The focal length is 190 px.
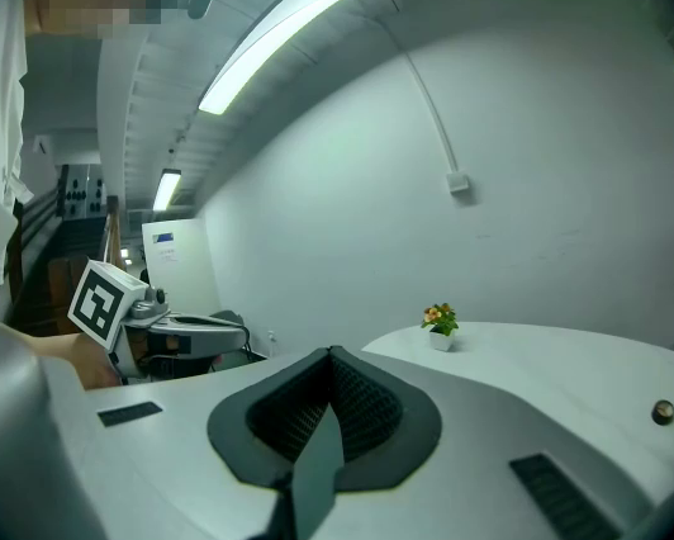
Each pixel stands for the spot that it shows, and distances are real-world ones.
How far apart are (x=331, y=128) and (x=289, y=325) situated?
1.585m

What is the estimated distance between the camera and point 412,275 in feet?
3.170

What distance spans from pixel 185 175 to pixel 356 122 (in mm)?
2479

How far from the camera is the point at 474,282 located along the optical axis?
79.6 centimetres

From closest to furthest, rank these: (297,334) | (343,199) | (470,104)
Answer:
(470,104) → (343,199) → (297,334)

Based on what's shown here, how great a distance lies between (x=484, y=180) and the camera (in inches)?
26.52

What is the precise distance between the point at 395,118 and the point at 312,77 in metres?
0.794

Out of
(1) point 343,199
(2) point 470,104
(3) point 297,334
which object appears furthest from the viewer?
(3) point 297,334

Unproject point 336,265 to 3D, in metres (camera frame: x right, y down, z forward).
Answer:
(-0.004, -0.028, 1.235)

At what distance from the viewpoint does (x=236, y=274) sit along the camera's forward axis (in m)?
2.102

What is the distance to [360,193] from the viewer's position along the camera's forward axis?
3.378 feet

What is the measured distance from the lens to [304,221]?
1311 mm

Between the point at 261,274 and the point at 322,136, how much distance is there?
1314mm

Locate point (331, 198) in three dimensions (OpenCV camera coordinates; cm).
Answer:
(-3.4, -44.7, 114.7)

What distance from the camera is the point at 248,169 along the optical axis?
5.232ft

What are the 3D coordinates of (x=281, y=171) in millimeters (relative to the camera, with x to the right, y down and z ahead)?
(-429, -763, 1348)

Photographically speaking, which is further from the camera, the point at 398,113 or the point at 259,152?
the point at 259,152

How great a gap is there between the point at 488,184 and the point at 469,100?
1.360 feet

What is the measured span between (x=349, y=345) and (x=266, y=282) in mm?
955

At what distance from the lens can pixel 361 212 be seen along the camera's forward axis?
1.052 meters

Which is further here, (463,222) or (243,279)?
(243,279)

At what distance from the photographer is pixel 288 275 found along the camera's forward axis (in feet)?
5.046

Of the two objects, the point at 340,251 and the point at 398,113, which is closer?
the point at 398,113
